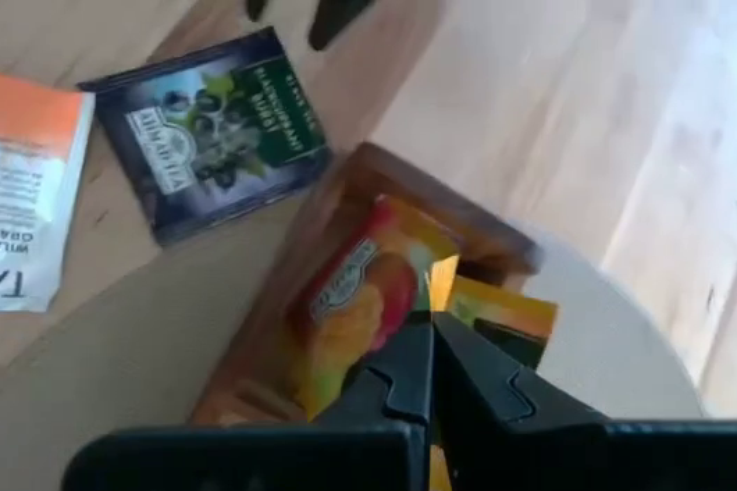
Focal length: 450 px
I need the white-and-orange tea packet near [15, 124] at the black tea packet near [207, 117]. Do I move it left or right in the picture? right
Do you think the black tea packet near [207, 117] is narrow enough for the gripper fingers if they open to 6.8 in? Yes
